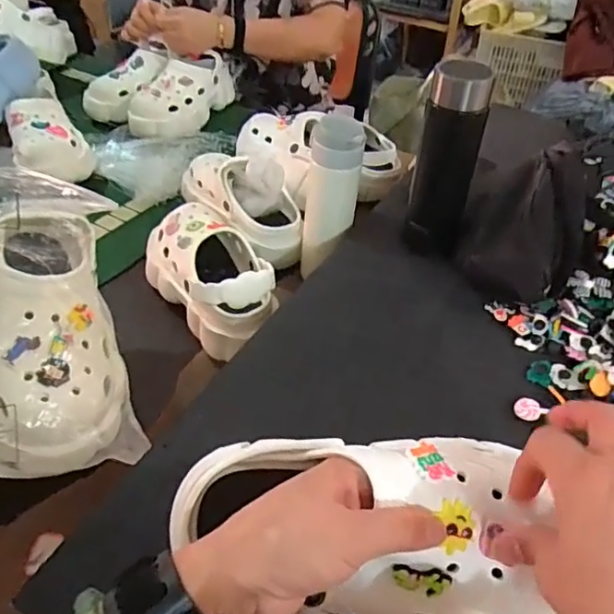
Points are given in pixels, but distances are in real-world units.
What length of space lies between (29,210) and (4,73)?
0.515 metres

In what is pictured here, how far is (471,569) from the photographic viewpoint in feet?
1.031

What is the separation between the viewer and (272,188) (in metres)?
0.784

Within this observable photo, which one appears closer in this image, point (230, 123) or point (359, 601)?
point (359, 601)

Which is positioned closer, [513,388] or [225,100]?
[513,388]

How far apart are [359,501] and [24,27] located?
3.949 feet

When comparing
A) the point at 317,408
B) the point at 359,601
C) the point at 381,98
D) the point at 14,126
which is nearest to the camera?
the point at 359,601

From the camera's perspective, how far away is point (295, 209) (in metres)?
0.796

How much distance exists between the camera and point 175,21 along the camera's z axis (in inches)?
40.55

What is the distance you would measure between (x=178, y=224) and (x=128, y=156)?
0.309 metres

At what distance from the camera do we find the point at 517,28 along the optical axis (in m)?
2.329

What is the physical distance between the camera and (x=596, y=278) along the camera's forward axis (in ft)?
2.011

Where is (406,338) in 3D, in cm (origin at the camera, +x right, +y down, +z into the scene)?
(10.0, 3.2, 56.9)

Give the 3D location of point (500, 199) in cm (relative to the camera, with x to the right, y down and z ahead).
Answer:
(22.5, -12.5, 65.4)

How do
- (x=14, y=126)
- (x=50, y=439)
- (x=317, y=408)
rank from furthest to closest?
(x=14, y=126) → (x=317, y=408) → (x=50, y=439)

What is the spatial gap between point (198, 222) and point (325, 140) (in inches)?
8.21

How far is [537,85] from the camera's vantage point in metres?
2.401

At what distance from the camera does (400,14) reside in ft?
8.575

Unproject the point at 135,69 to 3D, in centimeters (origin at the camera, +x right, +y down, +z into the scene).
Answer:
(-33.2, -46.1, 109.0)

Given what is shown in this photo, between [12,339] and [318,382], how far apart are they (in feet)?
0.881

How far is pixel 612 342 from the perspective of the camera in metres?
0.552

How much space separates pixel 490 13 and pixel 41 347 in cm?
248.0

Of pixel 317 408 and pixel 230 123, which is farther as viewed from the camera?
pixel 230 123
